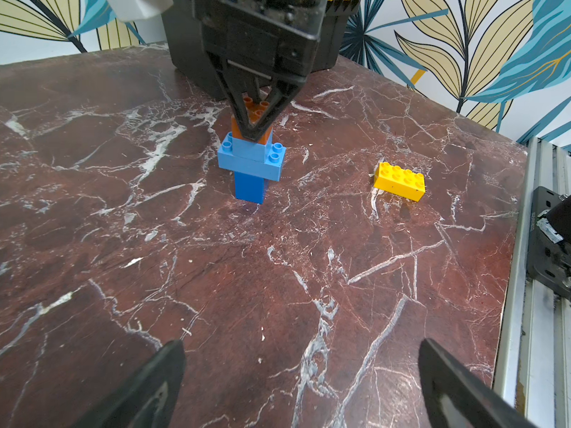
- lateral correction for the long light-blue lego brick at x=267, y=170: left
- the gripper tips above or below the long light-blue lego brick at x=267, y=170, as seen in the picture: below
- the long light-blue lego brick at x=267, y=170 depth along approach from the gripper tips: 171 mm
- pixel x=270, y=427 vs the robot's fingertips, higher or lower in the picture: lower
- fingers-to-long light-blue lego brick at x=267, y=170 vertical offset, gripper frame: up: 14 mm
